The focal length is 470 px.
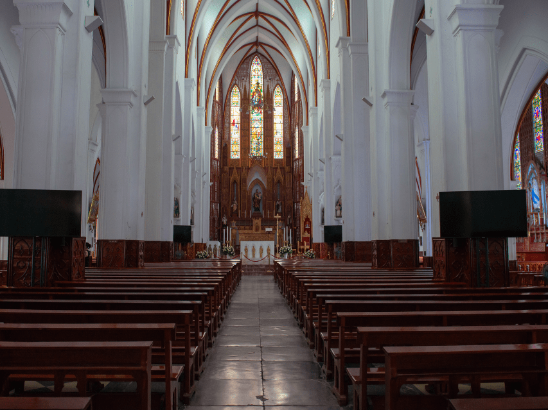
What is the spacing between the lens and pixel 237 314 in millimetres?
7433

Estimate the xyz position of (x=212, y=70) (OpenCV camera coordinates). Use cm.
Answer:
(-350, -768, 2658)

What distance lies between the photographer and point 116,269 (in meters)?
8.76

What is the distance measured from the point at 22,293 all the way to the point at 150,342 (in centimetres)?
257

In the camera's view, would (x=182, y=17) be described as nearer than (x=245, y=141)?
Yes

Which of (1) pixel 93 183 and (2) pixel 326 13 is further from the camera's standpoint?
(1) pixel 93 183

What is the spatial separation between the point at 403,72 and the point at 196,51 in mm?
14232

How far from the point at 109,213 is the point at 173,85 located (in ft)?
20.0

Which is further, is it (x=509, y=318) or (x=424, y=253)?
(x=424, y=253)

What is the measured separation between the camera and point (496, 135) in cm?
633

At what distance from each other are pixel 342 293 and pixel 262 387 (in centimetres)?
145

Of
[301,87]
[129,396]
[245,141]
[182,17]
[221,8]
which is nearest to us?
[129,396]

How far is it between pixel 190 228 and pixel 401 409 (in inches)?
583

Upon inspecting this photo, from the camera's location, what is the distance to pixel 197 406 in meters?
3.10

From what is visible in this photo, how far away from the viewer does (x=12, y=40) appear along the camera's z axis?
12879 millimetres

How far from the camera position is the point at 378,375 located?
8.99ft

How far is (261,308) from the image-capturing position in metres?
8.18

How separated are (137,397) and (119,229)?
731 centimetres

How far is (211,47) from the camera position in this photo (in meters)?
23.9

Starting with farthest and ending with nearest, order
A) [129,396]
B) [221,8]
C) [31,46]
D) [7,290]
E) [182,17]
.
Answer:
[221,8] → [182,17] → [31,46] → [7,290] → [129,396]

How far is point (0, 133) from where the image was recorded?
1438 centimetres

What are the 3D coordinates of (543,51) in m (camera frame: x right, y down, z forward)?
(7.24, -4.15, 12.73)

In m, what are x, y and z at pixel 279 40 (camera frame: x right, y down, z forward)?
(0.29, -9.61, 27.23)
